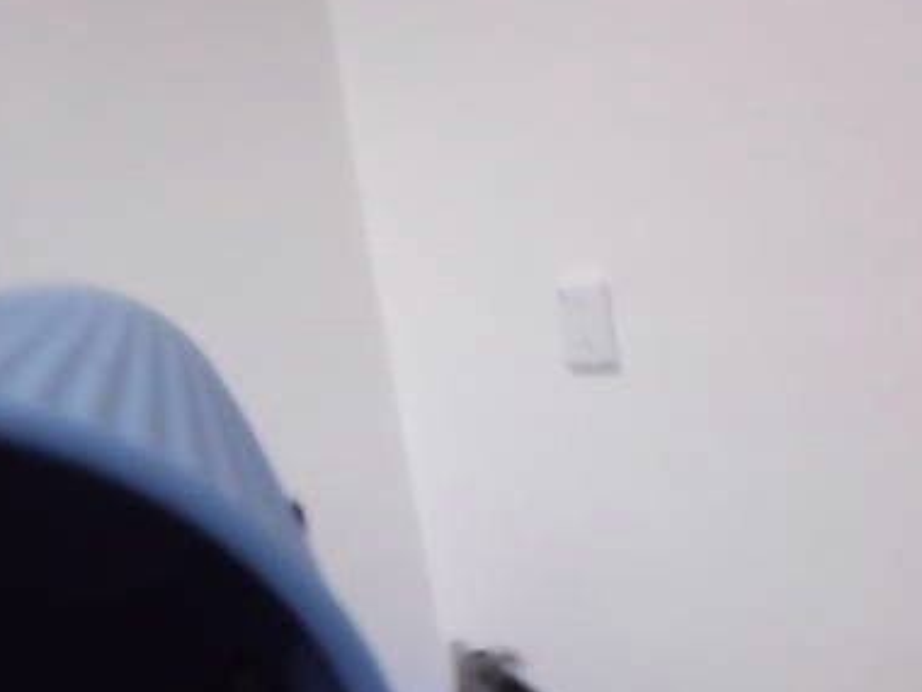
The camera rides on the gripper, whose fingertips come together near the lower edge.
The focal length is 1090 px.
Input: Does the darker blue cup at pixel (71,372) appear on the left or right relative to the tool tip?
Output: I'd say left.
